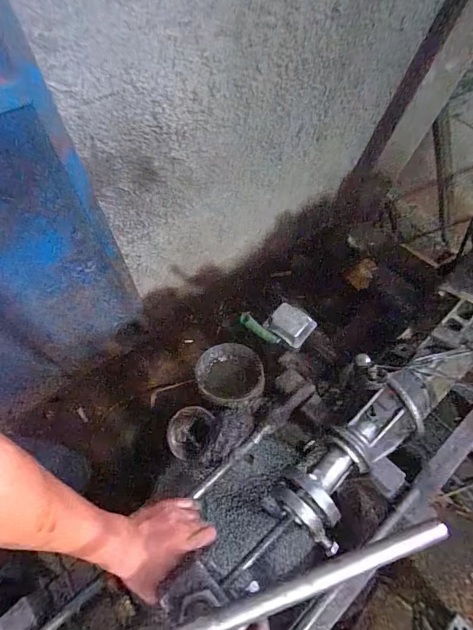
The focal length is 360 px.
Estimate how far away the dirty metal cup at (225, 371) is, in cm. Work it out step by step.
Endpoints: (194, 375), (264, 375)
Actual size ≈ 12.7 cm
Size in pixels = 264 - 194 = 70 px
Distance from the camera = focal length * actual size / size in pixels = 360 * 12.7 / 70 = 65.3 cm
